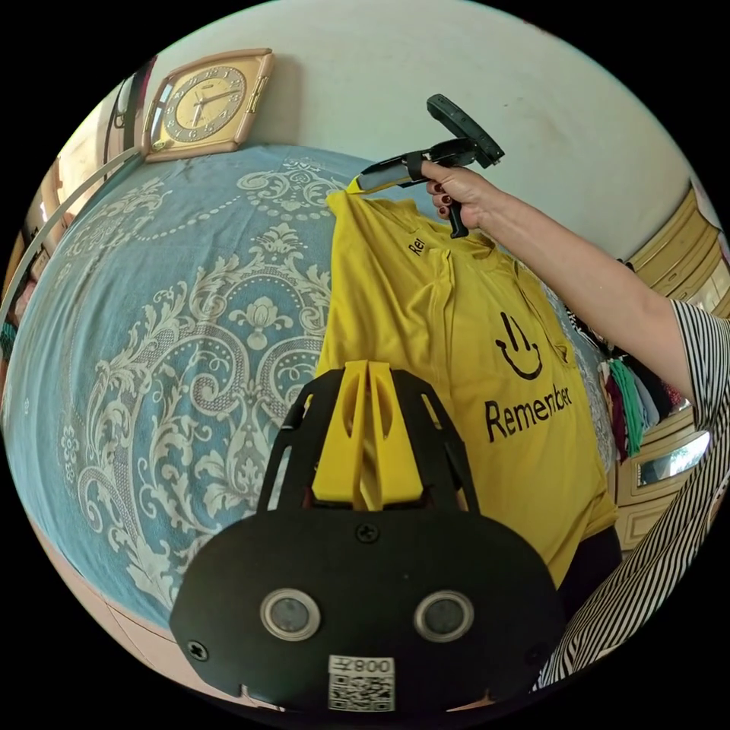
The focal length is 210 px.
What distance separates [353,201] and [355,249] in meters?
0.157

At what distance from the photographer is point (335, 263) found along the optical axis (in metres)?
0.247

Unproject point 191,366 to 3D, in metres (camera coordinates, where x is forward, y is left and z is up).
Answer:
(0.169, 0.176, 0.006)

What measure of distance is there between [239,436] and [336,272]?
0.685 ft

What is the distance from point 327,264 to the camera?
0.271m

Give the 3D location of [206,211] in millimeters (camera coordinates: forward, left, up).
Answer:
(238, 280, 277)

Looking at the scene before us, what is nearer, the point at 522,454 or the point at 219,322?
the point at 219,322

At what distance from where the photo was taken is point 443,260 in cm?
35.0

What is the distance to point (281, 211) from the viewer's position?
288 mm

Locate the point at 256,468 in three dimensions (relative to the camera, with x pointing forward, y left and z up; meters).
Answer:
(0.162, 0.099, -0.084)

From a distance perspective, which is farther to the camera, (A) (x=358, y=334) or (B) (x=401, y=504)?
(A) (x=358, y=334)

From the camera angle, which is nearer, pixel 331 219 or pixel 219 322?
pixel 219 322

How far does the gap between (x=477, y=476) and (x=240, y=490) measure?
0.833 feet

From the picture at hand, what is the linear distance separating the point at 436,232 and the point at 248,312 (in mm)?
419

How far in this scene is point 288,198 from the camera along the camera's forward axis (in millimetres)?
307

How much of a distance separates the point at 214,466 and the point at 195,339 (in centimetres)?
12.9

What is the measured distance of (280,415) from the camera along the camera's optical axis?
18.6 cm

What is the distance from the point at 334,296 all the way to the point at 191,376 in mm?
174

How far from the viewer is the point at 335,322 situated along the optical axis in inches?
8.57

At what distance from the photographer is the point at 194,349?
174 millimetres

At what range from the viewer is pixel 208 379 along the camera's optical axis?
0.565 feet

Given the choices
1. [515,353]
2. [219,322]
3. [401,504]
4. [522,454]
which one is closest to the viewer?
[401,504]

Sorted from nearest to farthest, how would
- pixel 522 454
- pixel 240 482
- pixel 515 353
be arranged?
pixel 240 482, pixel 522 454, pixel 515 353
